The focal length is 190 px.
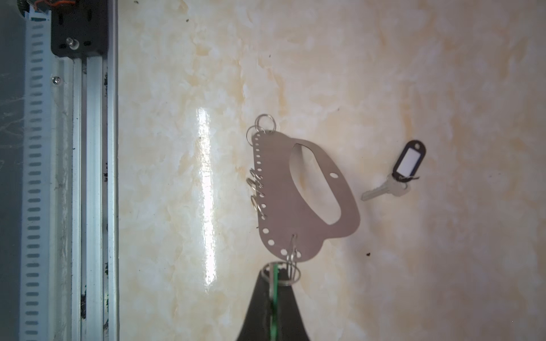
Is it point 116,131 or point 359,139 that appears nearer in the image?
point 359,139

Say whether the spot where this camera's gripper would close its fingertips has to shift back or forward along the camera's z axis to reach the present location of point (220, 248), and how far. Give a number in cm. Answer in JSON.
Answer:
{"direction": "forward", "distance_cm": 13.4}

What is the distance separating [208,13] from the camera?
0.24 meters

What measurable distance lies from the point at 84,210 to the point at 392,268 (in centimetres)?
38.1

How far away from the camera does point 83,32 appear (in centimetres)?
24.7

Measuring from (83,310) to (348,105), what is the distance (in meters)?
0.41

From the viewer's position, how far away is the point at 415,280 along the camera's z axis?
20.9 centimetres

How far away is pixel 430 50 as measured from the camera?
219 millimetres

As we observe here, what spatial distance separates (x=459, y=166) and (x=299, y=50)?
0.22 metres

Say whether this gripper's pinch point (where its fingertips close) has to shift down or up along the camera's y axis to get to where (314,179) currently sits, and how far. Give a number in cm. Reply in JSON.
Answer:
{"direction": "up", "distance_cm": 4.1}

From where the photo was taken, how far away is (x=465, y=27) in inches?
8.57

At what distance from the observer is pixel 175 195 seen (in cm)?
23.6

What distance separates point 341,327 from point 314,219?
0.12m

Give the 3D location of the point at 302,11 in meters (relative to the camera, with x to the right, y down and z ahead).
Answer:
(0.037, -0.183, 0.234)

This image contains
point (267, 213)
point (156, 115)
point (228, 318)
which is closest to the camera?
point (267, 213)

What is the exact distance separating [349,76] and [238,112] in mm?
139

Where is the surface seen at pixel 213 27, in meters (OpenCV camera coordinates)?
(-0.073, -0.171, 0.243)

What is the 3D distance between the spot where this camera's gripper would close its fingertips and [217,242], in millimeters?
151

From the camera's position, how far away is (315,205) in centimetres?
22.1

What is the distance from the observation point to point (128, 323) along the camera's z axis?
0.765 ft

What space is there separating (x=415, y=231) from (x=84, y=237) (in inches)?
15.76

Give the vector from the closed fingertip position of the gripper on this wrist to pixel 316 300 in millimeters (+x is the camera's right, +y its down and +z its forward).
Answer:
(52, 87, 122)

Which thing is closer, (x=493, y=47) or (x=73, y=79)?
(x=493, y=47)

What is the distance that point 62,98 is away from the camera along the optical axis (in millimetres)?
252

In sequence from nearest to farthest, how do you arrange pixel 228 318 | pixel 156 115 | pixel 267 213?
pixel 267 213, pixel 228 318, pixel 156 115

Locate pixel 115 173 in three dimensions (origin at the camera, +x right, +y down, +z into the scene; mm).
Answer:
(-201, 2, 245)
